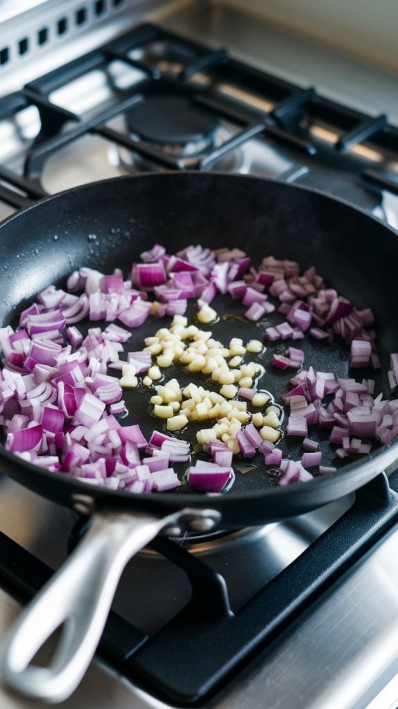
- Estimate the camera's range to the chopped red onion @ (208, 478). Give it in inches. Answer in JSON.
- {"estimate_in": 31.0}
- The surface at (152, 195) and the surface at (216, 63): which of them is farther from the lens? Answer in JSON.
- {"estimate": "surface at (216, 63)"}
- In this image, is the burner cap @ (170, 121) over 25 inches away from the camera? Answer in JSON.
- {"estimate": true}
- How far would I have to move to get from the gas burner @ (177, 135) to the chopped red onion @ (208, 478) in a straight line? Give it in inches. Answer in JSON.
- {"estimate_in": 13.1}
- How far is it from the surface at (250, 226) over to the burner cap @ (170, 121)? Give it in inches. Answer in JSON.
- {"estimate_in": 5.2}
